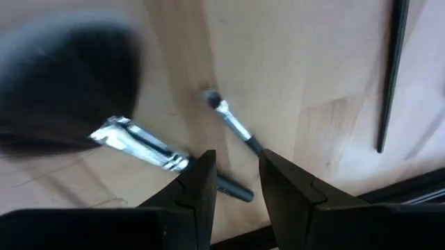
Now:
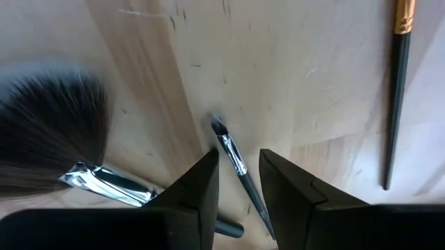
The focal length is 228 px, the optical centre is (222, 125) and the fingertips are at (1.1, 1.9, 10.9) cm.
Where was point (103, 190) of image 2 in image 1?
[130, 149]
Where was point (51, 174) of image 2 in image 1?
[83, 131]
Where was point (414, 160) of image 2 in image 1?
[406, 121]
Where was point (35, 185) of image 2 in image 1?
[67, 142]
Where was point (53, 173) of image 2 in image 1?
[85, 129]
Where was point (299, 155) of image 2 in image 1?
[307, 116]
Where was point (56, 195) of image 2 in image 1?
[81, 157]
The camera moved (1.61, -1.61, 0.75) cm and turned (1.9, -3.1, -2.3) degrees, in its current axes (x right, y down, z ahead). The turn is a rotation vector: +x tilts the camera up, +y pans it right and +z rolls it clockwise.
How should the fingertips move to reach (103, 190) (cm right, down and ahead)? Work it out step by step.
Same point in image 1: (130, 149)
Lens distortion: small
With the camera's turn undone = (130, 149) rotated by (-1.9, 3.1, 2.3) degrees = (143, 153)
Shift in x = 143 - 103 = 40 px
Pixels from centre = 143 - 222 = -79 px
Depth = (focal length * move right - pixels from centre * move ahead) / shift = (228 * 1.61 - (-79) * 0.75) / 40 = (367.08 - (-59.25)) / 40 = 426.33 / 40 = 10.7 cm
Right of the camera = (x - centre x) * depth / focal length = (103 - 222) * 10.7 / 228 = -5.6 cm
Down from the camera = (y - centre y) * depth / focal length = (190 - 125) * 10.7 / 228 = 3.1 cm
From the fingertips = (right, down, depth) - fingertips = (-5.6, 3.1, 10.7) - (1.1, 1.9, 10.9) = (-6.7, 1.2, -0.2) cm
If I closed now, would that point be between the fingertips? no
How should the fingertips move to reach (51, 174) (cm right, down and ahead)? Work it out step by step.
Same point in image 1: (83, 131)
Lens distortion: small
With the camera's turn undone = (83, 131) rotated by (-1.9, 3.1, 2.3) degrees = (99, 133)
Shift in x = 99 - 51 = 48 px
Pixels from centre = 99 - 222 = -123 px
Depth = (focal length * move right - pixels from centre * move ahead) / shift = (228 * 1.61 - (-123) * 0.75) / 48 = (367.08 - (-92.25)) / 48 = 459.33 / 48 = 9.6 cm
Right of the camera = (x - centre x) * depth / focal length = (51 - 222) * 9.6 / 228 = -7.2 cm
Down from the camera = (y - centre y) * depth / focal length = (174 - 125) * 9.6 / 228 = 2.1 cm
From the fingertips = (right, down, depth) - fingertips = (-7.2, 2.1, 9.6) - (1.1, 1.9, 10.9) = (-8.3, 0.2, -1.3) cm
If I closed now, would that point be between the fingertips? no
